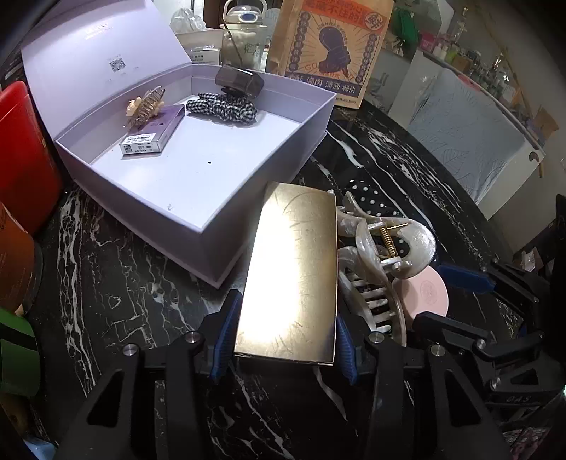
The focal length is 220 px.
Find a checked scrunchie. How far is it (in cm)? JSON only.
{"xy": [223, 106], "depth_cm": 20.4}
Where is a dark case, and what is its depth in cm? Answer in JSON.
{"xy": [241, 81], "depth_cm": 19.1}
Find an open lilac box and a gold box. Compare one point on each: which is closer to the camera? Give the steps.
Open lilac box: pixel (212, 184), depth ≈ 17.0 cm
Gold box: pixel (294, 269), depth ≈ 10.6 cm
Depths: 10.6 < 17.0
Closer: gold box
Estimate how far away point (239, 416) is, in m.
0.091
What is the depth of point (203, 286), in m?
0.129
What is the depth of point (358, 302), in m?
0.114
